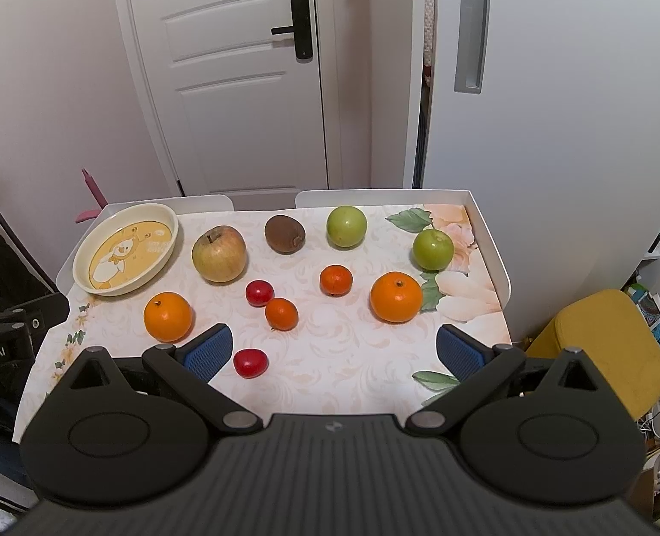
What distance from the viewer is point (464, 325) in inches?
13.50

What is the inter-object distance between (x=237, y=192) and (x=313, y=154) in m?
0.444

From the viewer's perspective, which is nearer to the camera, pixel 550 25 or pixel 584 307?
pixel 550 25

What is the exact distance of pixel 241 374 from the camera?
1.009ft

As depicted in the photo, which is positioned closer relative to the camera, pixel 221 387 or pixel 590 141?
pixel 221 387

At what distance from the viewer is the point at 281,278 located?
0.409 meters

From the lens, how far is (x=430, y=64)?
0.391 m

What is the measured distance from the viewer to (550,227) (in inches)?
23.44

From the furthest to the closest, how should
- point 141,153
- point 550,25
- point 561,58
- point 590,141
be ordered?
1. point 141,153
2. point 590,141
3. point 561,58
4. point 550,25

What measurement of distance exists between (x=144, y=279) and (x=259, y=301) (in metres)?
0.176

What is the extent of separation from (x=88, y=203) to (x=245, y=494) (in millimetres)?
1241

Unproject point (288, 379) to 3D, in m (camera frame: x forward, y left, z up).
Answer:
(0.315, 0.043, -0.116)

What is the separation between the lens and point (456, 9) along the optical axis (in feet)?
1.013

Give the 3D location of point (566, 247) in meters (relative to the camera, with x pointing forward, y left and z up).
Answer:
(0.641, -0.591, 0.046)

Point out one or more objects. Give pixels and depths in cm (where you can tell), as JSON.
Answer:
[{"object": "yellow-red apple", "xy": [219, 253], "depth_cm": 36.8}, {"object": "table", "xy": [491, 245], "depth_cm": 37.7}, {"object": "kiwi", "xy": [284, 234], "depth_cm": 42.2}, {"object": "yellow stool", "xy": [603, 344]}, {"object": "yellow duck plate", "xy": [127, 255], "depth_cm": 44.5}]

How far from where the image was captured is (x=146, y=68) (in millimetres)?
1004

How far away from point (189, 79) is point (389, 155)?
3.139ft

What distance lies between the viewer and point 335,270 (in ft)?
1.225
